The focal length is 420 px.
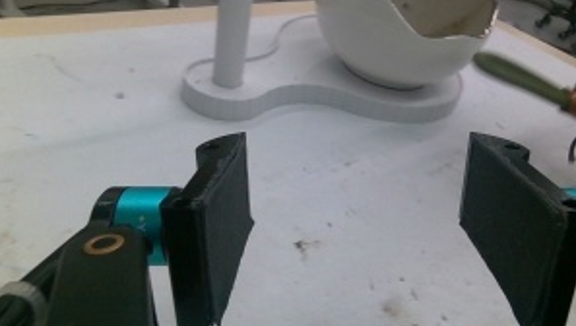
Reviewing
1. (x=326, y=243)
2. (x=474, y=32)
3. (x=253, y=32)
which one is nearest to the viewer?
(x=326, y=243)

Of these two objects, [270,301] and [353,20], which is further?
[353,20]

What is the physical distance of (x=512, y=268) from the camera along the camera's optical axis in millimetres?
84

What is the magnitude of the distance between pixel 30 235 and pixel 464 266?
206 millimetres

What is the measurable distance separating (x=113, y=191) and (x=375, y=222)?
166 millimetres

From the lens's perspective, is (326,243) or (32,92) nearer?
(326,243)

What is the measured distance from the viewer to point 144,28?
0.357 meters

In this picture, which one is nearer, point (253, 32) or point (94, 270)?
point (94, 270)

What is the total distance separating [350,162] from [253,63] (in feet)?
0.368

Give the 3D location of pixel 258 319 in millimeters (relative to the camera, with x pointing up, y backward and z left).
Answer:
(-64, -174, 12)

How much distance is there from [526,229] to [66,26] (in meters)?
0.356

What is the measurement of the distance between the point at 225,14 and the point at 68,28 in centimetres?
15.1

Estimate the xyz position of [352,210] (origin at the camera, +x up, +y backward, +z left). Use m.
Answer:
(-0.026, -0.233, -0.036)

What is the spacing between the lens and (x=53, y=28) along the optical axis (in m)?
0.329

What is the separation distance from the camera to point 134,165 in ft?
0.756

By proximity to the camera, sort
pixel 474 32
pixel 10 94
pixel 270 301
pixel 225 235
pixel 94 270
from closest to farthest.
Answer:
1. pixel 94 270
2. pixel 225 235
3. pixel 270 301
4. pixel 10 94
5. pixel 474 32

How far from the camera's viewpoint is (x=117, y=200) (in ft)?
0.277

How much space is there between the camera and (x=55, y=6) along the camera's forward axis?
1.778 m

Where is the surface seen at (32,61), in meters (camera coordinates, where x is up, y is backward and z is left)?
(0.067, -0.290, 0.168)

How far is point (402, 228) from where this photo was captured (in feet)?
0.752

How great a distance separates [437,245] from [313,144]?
0.100 meters

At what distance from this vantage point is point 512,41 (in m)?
0.536

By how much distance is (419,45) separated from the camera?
0.274 m
